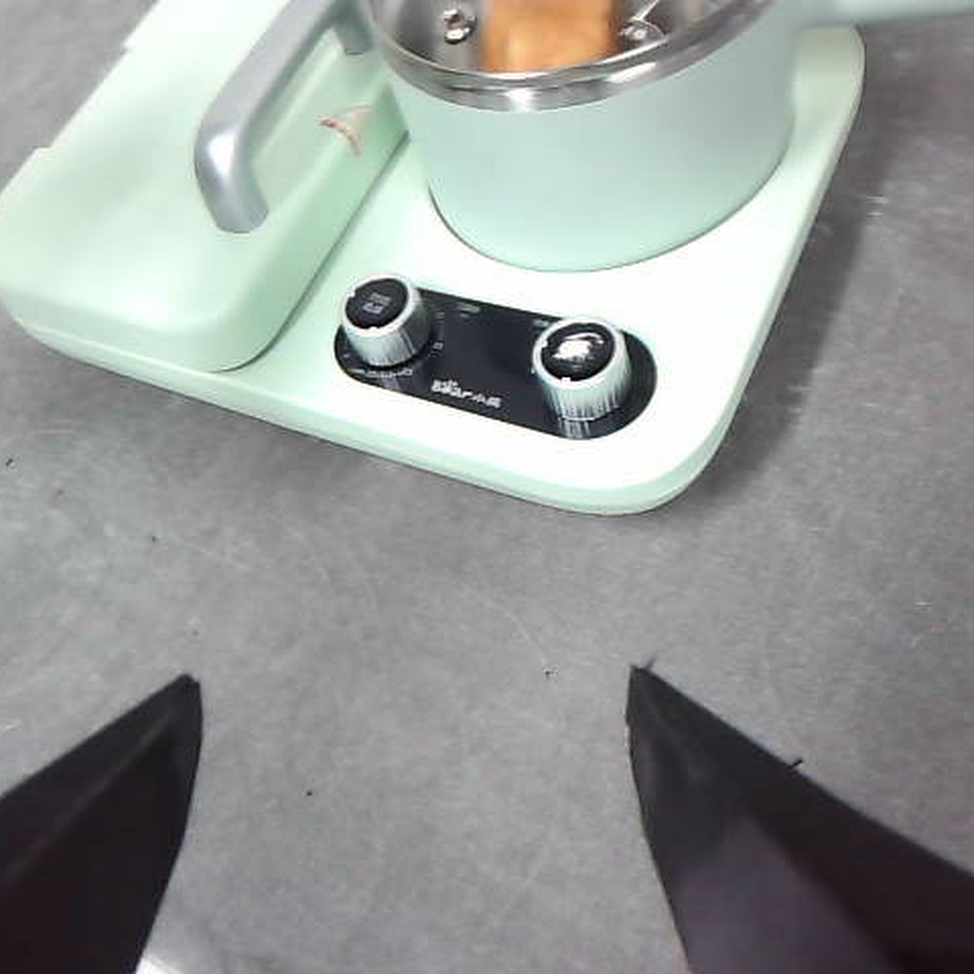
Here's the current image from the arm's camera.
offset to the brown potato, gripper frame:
Right 42 millimetres, up 103 millimetres and forward 257 millimetres.
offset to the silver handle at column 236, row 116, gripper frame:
Left 70 millimetres, up 76 millimetres and forward 288 millimetres.
